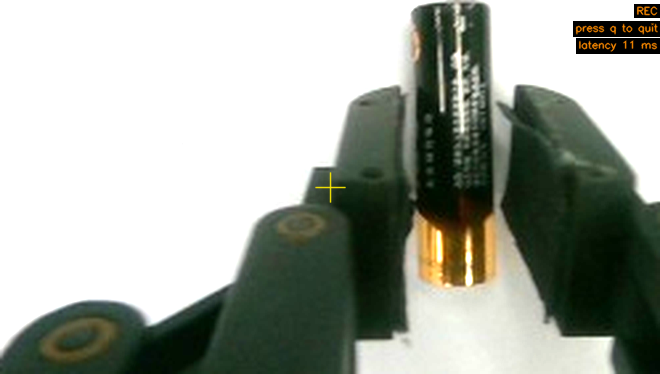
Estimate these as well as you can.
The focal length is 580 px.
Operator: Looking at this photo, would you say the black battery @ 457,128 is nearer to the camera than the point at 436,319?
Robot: Yes
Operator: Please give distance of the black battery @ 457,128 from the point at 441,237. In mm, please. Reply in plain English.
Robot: The segment joining the black battery @ 457,128 and the point at 441,237 has a length of 20 mm.
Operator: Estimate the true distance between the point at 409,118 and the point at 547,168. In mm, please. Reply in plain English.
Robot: The point at 409,118 and the point at 547,168 are 30 mm apart.
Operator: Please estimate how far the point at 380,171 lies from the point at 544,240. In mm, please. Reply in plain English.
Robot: Measured in 3D, the distance from the point at 380,171 to the point at 544,240 is 25 mm.
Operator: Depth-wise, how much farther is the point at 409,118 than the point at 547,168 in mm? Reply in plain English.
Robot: The front-to-back separation from the point at 547,168 back to the point at 409,118 is 24 mm.
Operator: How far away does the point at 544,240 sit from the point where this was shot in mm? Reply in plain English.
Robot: The camera is separated from the point at 544,240 by 78 mm.
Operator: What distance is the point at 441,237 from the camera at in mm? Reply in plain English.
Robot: The distance between the lens and the point at 441,237 is 95 mm.
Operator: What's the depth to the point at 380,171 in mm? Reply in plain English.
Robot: The distance from the camera to the point at 380,171 is 76 mm.
